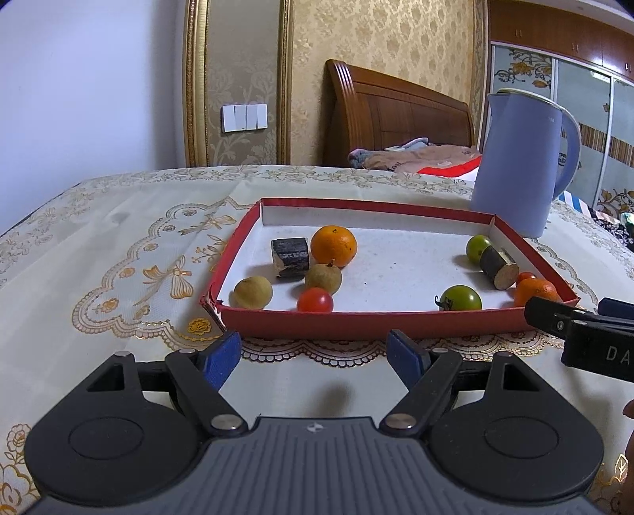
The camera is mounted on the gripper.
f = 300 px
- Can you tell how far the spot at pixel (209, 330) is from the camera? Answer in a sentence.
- Measured from the camera, the spot at pixel (209, 330) is 206 millimeters away.
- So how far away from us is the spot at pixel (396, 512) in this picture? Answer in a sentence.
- By my estimate, the spot at pixel (396, 512) is 35 millimeters from the camera.
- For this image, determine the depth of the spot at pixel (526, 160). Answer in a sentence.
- The spot at pixel (526, 160) is at a depth of 348 millimeters.
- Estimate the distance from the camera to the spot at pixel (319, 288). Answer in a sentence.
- The camera is separated from the spot at pixel (319, 288) by 217 millimeters.
